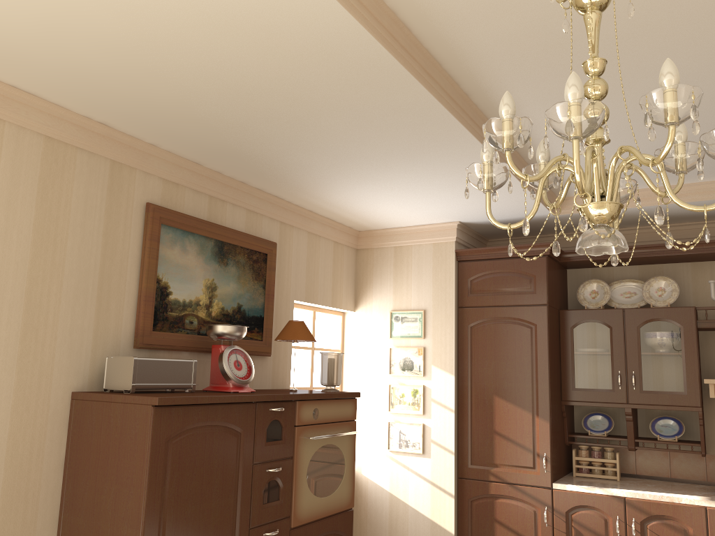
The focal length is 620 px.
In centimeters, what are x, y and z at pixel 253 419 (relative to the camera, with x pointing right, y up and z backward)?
(-47, -68, -279)

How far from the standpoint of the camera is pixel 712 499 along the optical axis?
3368 mm

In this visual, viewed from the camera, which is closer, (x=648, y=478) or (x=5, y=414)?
(x=5, y=414)

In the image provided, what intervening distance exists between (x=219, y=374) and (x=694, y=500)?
2.64 metres

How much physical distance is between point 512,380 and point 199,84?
106 inches

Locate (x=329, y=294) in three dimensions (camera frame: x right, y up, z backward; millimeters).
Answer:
(-191, -182, -4297)

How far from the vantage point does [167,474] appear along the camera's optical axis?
2.35 metres

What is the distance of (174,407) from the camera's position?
239cm

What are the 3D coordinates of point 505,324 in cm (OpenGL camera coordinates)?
(97, -37, -404)

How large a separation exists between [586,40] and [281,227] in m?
2.21

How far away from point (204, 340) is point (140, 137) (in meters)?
1.05

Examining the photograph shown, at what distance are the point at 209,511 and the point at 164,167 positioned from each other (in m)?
1.60

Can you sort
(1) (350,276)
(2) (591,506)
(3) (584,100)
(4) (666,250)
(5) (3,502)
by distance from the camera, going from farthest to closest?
(1) (350,276), (4) (666,250), (2) (591,506), (5) (3,502), (3) (584,100)

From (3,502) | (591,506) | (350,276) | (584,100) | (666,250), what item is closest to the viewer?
(584,100)

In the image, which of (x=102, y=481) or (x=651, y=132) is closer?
(x=651, y=132)

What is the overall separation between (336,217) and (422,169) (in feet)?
3.79

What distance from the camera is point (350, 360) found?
4.53 meters

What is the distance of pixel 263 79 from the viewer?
2.25 metres

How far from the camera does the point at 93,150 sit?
2.70m

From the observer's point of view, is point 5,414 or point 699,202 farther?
point 699,202

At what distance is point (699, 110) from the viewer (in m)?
2.64

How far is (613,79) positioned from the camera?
7.82 ft

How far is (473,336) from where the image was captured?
4133 millimetres
